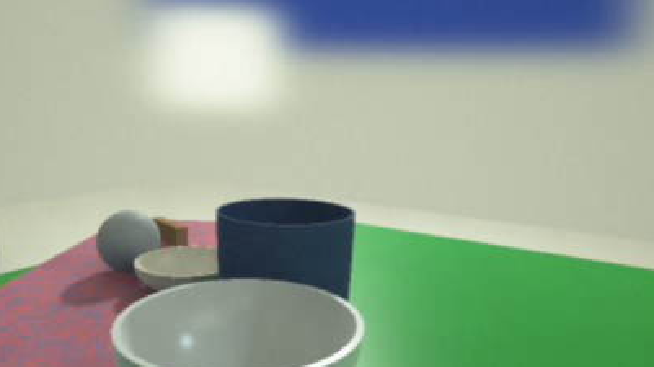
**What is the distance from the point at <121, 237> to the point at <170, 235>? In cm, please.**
14.3

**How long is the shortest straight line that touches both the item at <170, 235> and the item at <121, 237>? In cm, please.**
6.5

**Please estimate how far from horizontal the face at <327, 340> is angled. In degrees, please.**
61

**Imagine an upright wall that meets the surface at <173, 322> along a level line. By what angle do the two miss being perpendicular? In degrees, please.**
69

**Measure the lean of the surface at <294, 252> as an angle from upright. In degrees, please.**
2

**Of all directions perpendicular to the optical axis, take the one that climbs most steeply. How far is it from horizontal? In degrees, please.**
82

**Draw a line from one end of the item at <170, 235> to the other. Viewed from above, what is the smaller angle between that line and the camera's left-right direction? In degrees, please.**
49

